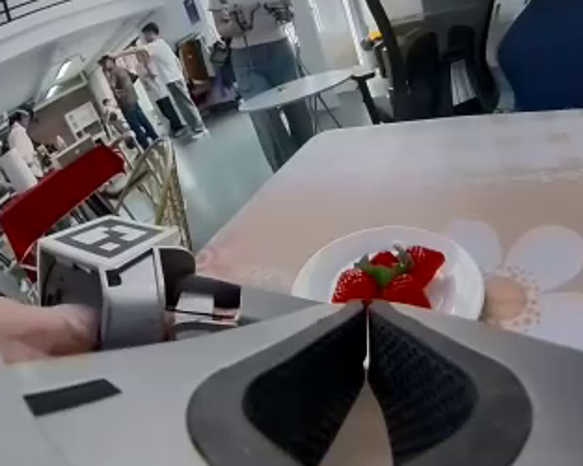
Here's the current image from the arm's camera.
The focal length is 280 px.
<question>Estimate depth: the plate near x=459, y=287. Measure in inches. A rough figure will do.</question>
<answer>8 inches</answer>
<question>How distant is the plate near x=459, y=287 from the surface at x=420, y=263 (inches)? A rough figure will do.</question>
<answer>2 inches</answer>
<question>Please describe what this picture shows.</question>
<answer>The picture shows a gripper with dark-lined jaws in front of a plate of strawberries on a table with a floral pattern, with several people standing in a large indoor space in the background.</answer>
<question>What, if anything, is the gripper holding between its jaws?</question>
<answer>The gripper does not appear to be holding anything between its jaws.</answer>
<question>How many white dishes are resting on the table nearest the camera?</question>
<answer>One white dish.</answer>
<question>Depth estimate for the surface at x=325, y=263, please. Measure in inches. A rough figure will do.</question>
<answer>11 inches</answer>
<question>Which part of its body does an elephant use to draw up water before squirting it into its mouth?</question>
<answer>An elephant uses its trunk to draw up water.</answer>
